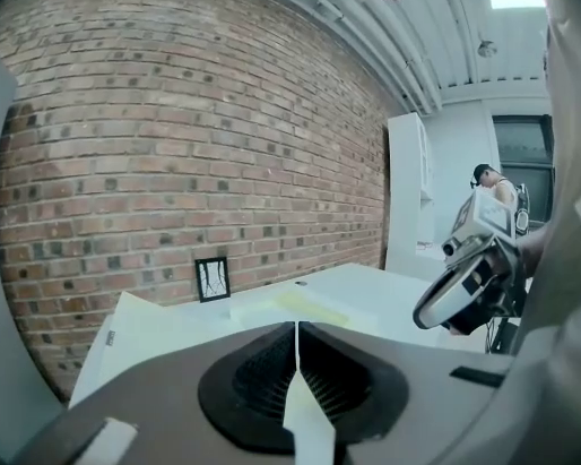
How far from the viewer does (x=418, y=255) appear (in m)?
1.145

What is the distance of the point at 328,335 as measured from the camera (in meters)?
0.085

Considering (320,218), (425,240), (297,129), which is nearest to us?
(297,129)

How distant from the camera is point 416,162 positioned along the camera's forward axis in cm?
110.7

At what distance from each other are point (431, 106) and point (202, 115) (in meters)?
2.715

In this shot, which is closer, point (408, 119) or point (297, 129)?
point (297, 129)

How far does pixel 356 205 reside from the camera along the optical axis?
43.72 inches

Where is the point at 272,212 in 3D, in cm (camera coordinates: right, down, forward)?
(-7.4, -8.7, 72.1)

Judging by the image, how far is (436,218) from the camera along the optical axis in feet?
5.964

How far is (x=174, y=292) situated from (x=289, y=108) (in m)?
0.912

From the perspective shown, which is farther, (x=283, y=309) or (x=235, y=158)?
(x=235, y=158)

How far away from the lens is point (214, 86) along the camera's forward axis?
0.504 meters

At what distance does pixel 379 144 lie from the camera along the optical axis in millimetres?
1275

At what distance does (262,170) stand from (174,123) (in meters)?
0.365

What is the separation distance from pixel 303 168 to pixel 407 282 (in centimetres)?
74.7

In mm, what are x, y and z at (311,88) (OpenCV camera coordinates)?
(112, -793, 784)

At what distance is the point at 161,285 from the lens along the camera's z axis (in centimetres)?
47.5

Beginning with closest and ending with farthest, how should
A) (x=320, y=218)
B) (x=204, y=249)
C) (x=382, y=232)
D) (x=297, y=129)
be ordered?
(x=204, y=249)
(x=297, y=129)
(x=320, y=218)
(x=382, y=232)

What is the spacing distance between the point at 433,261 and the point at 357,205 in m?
0.740

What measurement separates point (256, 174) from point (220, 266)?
1.232ft

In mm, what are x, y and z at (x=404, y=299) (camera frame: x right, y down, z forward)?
(431, 252, 551)

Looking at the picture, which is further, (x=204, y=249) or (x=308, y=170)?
(x=308, y=170)

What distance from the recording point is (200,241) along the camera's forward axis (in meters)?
0.552
